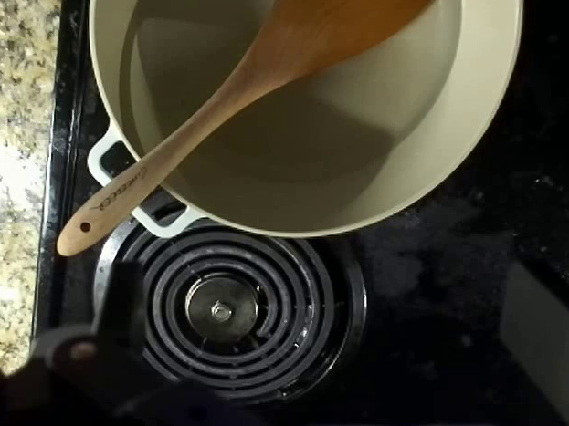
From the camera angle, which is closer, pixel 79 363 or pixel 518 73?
pixel 79 363

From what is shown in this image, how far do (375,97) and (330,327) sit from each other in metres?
0.20

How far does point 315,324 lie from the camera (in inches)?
22.54

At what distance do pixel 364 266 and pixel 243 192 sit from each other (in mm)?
149

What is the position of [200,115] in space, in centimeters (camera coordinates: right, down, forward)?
(-5.3, -6.1, 41.6)

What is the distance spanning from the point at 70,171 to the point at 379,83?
252 millimetres

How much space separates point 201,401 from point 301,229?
34.5 centimetres

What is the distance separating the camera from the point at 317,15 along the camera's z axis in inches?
17.95

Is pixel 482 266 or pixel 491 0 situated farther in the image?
pixel 482 266

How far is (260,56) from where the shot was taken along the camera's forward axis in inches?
17.36

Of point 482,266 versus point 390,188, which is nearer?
point 390,188

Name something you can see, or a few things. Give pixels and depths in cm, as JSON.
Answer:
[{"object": "wooden spatula", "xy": [296, 29], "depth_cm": 45.1}]

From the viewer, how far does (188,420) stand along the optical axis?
3.48 inches

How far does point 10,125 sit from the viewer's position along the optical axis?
57.6cm

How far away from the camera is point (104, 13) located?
0.40 m

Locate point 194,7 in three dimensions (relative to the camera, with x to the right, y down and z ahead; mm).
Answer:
(-64, -146, 475)

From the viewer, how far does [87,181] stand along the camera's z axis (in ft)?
1.77

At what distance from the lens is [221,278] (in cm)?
55.8
